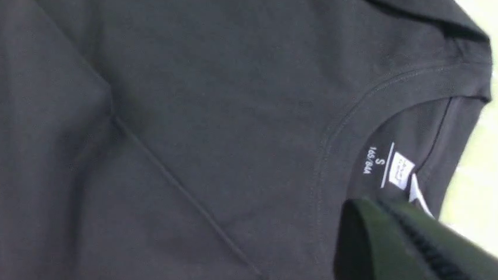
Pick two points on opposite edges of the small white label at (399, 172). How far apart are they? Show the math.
Real size: about 2.0 cm
Edges: (395, 185), (405, 157)
Apparent size = sqrt((405 - 395)^2 + (185 - 157)^2) = 30 px
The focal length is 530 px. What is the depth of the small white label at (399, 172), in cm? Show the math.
Distance from the camera = focal length * real size / apparent size = 530 * 2.0 / 30 = 35.3 cm
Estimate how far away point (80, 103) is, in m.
0.296
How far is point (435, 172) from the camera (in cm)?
35.7
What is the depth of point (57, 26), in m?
0.301
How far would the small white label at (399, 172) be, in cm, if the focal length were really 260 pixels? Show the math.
Distance from the camera = focal length * real size / apparent size = 260 * 2.0 / 30 = 17.3 cm
